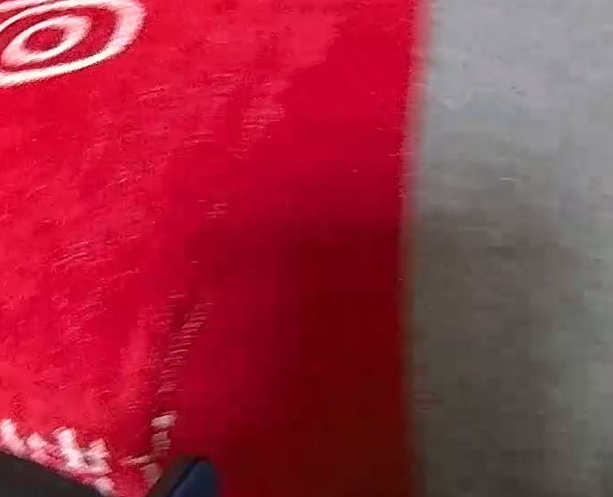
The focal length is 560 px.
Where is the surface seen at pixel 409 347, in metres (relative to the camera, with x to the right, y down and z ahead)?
(0.025, 0.024, 0.132)

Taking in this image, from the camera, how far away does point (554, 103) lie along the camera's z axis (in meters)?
0.15

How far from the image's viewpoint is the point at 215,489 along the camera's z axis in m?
0.11

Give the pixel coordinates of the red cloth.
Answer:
(102, 190)

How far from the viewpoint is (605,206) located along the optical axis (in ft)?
0.44

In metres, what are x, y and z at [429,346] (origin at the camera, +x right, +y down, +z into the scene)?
(0.029, 0.024, 0.131)

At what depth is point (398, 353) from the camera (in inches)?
5.20

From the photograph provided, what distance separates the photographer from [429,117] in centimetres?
15.8

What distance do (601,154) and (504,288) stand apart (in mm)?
51

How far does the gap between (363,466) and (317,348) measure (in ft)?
0.10

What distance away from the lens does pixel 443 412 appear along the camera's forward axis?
0.12 meters

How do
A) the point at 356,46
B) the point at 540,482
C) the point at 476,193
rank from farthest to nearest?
the point at 356,46, the point at 476,193, the point at 540,482

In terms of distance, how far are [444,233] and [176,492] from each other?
90 millimetres

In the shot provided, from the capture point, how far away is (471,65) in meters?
0.16

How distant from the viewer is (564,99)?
0.496ft

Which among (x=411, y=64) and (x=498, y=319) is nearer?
(x=498, y=319)

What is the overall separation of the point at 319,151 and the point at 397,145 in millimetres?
22

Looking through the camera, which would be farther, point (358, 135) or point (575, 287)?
point (358, 135)
